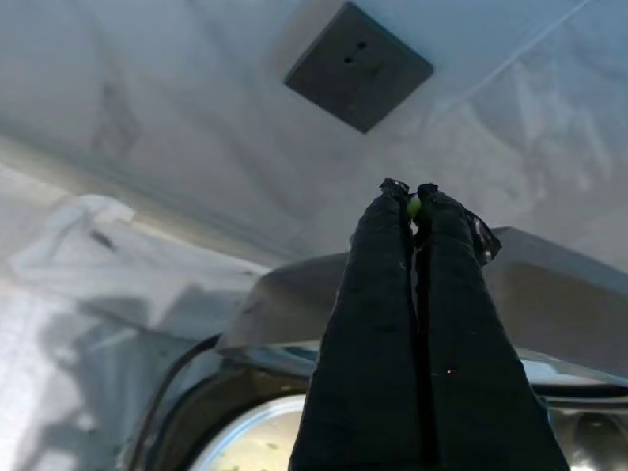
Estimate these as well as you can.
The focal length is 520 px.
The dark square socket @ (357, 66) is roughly 9.1 cm across.
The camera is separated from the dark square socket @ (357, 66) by 42.1 cm.
